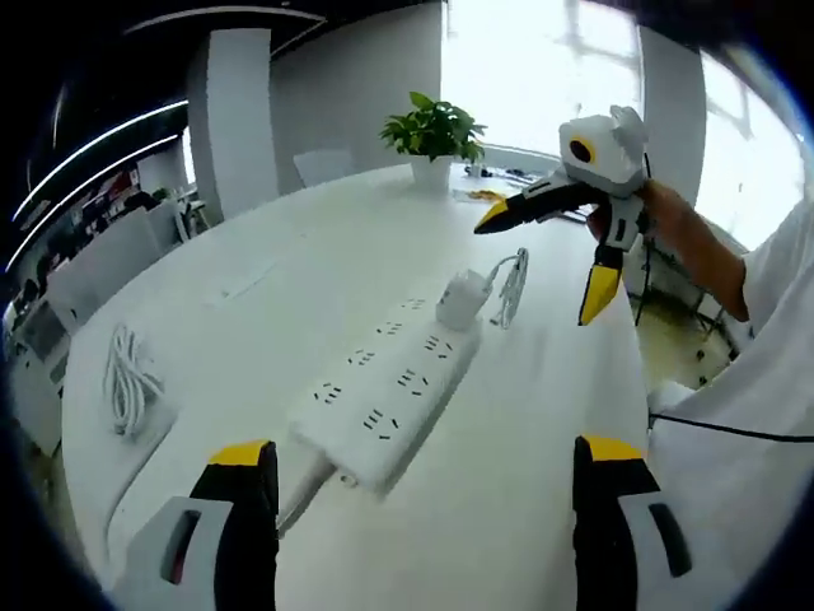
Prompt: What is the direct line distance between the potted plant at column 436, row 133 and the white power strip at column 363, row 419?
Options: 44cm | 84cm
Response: 84cm

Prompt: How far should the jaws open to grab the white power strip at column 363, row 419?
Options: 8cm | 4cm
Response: 8cm

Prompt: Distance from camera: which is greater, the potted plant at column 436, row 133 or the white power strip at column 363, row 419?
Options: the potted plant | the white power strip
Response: the potted plant

